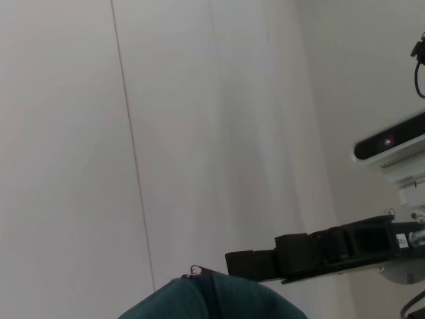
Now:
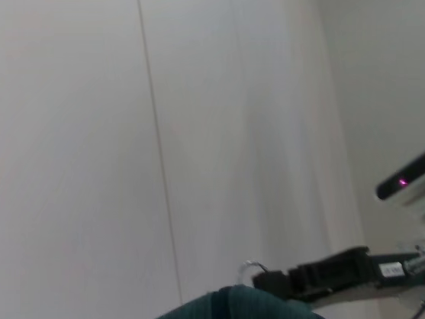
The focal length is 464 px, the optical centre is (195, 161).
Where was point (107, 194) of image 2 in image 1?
[72, 177]
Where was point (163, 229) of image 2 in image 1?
[133, 212]
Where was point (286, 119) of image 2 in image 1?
[259, 100]
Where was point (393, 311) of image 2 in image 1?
[363, 290]
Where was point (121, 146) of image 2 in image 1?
[87, 126]
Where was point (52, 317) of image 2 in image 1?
[13, 307]
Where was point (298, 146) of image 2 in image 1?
[271, 127]
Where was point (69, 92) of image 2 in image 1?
[27, 68]
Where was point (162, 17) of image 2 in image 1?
out of view
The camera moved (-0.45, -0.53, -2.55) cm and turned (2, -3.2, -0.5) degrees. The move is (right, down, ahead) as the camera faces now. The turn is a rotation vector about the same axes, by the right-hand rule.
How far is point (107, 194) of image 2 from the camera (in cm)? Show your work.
Same point in image 1: (72, 177)
Lens distortion: small
Corrected for the turn = (72, 177) rotated by (-2, 3.2, 0.5) degrees = (99, 192)
Shift in x = 99 − 107 = -8 px, too small to triangulate
Estimated depth ≈ 60.4 cm
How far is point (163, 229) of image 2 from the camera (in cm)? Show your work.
Same point in image 1: (133, 212)
Lens distortion: small
Corrected for the turn = (133, 212) rotated by (-2, 3.2, 0.5) degrees = (158, 228)
Shift in x = 158 − 163 = -5 px, too small to triangulate
Estimated depth ≈ 68.4 cm
